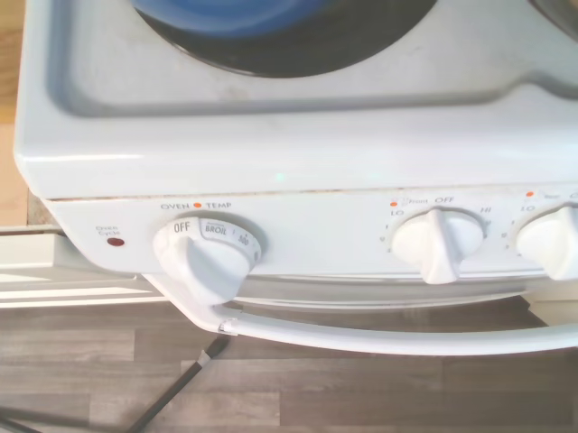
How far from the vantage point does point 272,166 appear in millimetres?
264

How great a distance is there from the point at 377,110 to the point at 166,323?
1.006 m

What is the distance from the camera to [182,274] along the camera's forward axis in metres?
0.289

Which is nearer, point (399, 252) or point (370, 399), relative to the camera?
point (399, 252)

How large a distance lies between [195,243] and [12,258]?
0.126 meters

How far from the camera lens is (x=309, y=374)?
113.1 centimetres

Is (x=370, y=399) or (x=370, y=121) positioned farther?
(x=370, y=399)

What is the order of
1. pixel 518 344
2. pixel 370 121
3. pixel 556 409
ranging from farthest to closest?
pixel 556 409 > pixel 518 344 > pixel 370 121

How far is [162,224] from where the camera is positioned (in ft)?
0.984

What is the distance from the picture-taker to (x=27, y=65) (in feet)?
0.880

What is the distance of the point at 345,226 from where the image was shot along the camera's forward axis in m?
0.304

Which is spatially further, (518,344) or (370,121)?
(518,344)

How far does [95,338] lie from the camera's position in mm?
1173

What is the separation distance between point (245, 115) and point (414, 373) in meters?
0.974

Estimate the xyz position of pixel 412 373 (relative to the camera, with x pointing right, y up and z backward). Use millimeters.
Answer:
(239, -318, -1125)

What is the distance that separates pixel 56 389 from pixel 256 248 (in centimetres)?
104.3

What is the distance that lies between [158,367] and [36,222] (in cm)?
90.1

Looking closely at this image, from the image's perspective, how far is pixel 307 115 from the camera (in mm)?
262

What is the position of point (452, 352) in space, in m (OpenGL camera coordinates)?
(0.111, -0.094, -0.387)

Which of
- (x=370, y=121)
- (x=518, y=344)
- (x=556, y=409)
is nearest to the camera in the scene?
(x=370, y=121)

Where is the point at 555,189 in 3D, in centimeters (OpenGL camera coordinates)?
(13.4, 1.5, -28.1)

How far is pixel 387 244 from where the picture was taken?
0.319 m

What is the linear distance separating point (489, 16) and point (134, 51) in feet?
0.590
